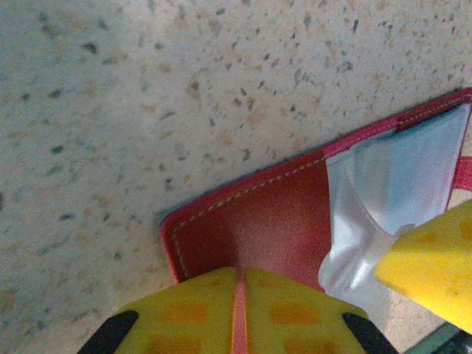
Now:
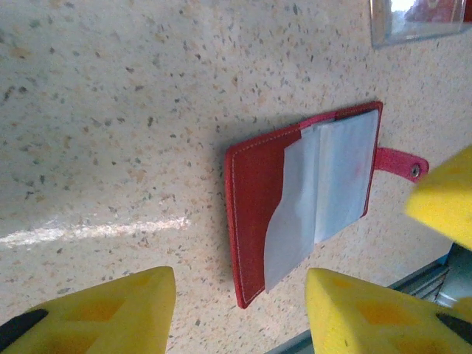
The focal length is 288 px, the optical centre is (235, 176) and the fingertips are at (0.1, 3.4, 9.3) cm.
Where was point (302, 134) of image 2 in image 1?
[330, 167]
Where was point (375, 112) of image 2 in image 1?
[466, 108]
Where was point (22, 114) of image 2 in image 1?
out of view
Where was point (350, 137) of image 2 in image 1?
[420, 158]
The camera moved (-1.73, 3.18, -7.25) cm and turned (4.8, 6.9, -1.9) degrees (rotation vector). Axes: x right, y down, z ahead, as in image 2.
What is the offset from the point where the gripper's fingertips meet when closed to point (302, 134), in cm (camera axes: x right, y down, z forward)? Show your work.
Same point in image 1: (330, 167)
Lens distortion: small
With the camera's turn undone = (330, 167) rotated by (-4.8, -6.9, 1.9) degrees = (293, 194)
Shift in y = 194 − 134 = 60 px
Pixels from centre = 194 − 176 = 18 px
Depth = (focal length × move down − pixels from centre × move ahead) ÷ shift = (288 × 3.18 − 18 × (-7.25)) ÷ 60 = (915.84 − (-130.5)) ÷ 60 = 1046.34 ÷ 60 = 17.4 cm
Right of the camera = (x − centre x) × depth ÷ focal length = (302 − 235) × 17.4 ÷ 288 = 4.0 cm
Down from the camera = (y − centre y) × depth ÷ focal length = (134 − 176) × 17.4 ÷ 288 = -2.5 cm
From the fingertips = (right, down, depth) − fingertips = (4.0, -2.5, 17.4) − (0.1, 3.4, 9.3) = (3.9, -5.9, 8.1) cm
If I closed now, would that point be between the fingertips? no
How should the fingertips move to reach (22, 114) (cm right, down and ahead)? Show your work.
Same point in image 1: out of view, so can't triangulate
Depth ≈ 9.6 cm
Right of the camera = (x − centre x) × depth ÷ focal length = (22 − 235) × 9.6 ÷ 288 = -7.1 cm
Down from the camera = (y − centre y) × depth ÷ focal length = (114 − 176) × 9.6 ÷ 288 = -2.1 cm
From the fingertips = (right, down, depth) − fingertips = (-7.1, -2.1, 9.6) − (0.1, 3.4, 9.3) = (-7.2, -5.5, 0.3) cm
If I closed now, would that point be between the fingertips? no
